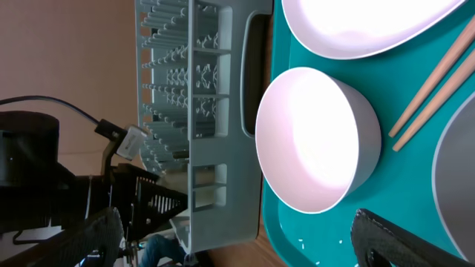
Input: What distance is the white bowl near (345, 29) from the robot's fingertips in millimetres? Leave out the unit.
Output: 189
Input: How big is the gap between the gripper tips and the teal tray near (388, 75) in millimetres? Leave out the unit.
Output: 160
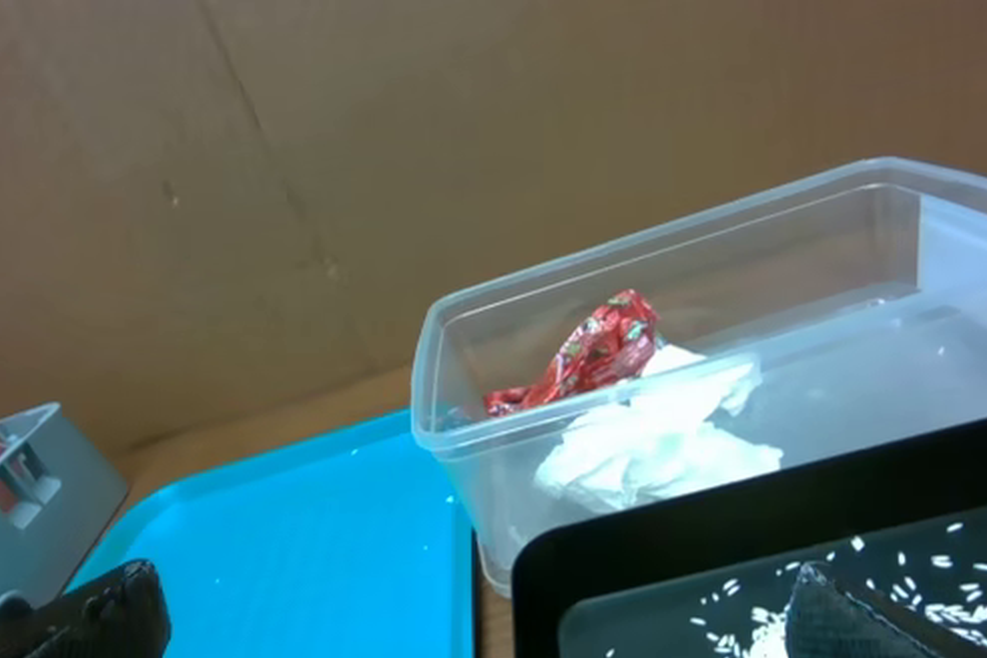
Input: What distance is the black tray near (624, 598) from the robot's fingertips in millimetres? Leave out the unit.
Output: 239
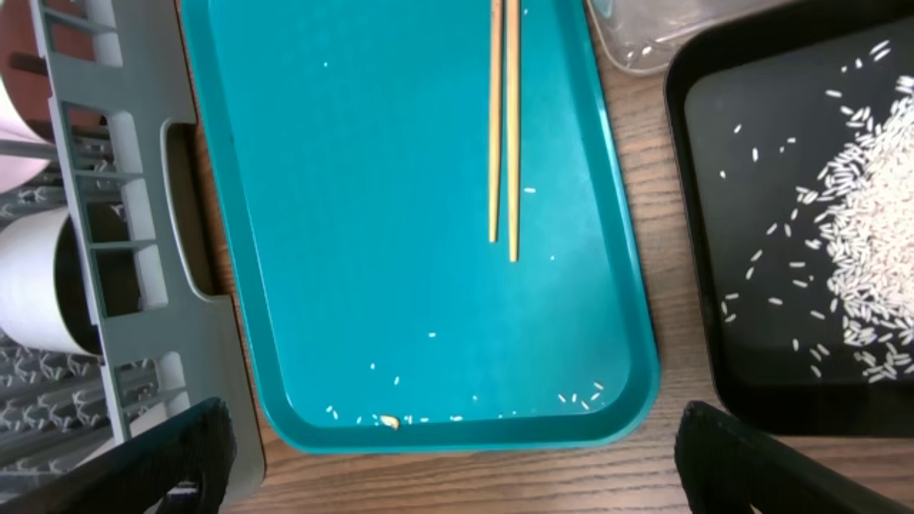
Input: What distance is the black tray near (807, 33) from the robot's fingertips in millimetres? Leave out the unit.
Output: 245
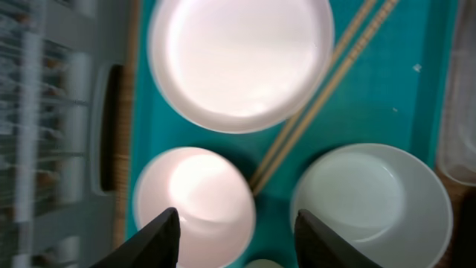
Input: What distance is the teal tray near (382, 109) from the robot's fingertips in millimetres? Leave out the unit.
Output: 205
